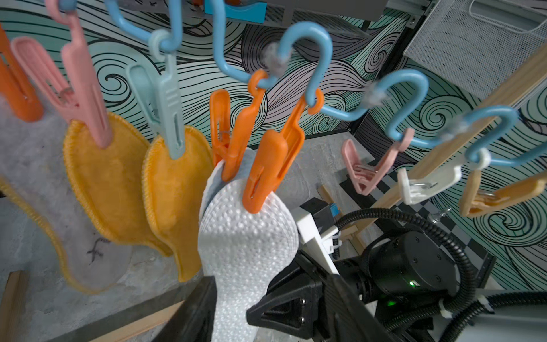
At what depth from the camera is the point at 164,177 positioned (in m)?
0.140

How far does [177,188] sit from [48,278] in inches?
14.16

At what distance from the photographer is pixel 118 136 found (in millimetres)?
132

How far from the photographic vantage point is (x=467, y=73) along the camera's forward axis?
17.96 inches

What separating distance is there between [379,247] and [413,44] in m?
0.561

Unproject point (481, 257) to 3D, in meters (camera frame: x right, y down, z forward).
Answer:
(0.516, 0.189, 0.465)

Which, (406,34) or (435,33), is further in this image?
(406,34)

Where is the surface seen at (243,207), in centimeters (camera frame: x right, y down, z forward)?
(-1.8, 2.1, 12.8)

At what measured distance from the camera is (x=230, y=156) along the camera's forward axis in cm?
12.1

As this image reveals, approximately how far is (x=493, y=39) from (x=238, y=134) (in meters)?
0.631

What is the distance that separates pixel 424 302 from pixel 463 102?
0.578 meters

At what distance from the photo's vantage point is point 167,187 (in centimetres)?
14.3

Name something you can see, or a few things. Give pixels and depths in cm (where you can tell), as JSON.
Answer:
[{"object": "orange clip", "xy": [266, 174], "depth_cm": 9.7}, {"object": "white insole", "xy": [246, 236], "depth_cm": 14.0}, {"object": "hanger", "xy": [309, 28]}]

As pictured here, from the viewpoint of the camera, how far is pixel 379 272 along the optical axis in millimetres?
232

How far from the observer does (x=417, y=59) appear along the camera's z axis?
0.525 metres

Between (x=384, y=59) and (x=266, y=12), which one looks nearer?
(x=266, y=12)

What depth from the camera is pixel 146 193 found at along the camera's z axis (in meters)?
0.131

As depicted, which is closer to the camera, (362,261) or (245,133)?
(245,133)
